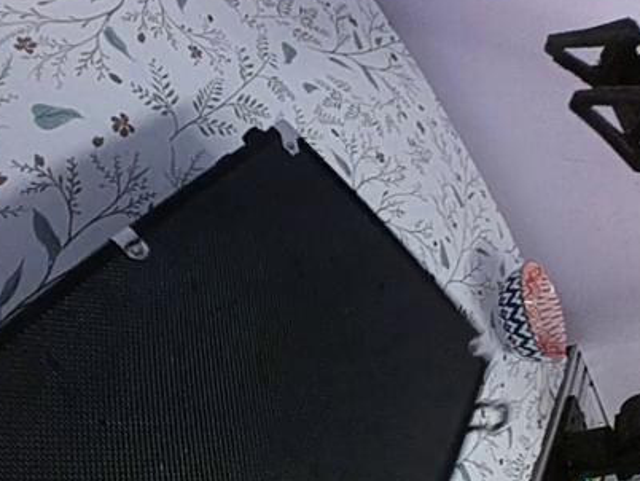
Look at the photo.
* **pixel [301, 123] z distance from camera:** 453 mm
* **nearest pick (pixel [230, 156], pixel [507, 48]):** pixel [230, 156]
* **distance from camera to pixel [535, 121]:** 693 mm
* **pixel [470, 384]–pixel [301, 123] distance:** 251 mm
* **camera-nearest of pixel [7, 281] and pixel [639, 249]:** pixel [7, 281]
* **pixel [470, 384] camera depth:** 345 mm
